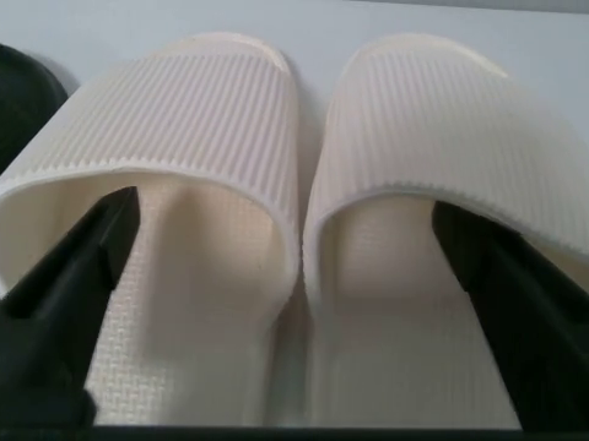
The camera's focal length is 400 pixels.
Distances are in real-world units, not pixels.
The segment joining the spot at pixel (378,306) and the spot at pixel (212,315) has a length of 0.069 m.
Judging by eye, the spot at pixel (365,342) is 0.164 m from the camera.
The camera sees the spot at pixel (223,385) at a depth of 0.151 m.
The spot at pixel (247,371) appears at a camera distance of 0.154 m.
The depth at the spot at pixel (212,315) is 0.161 m.
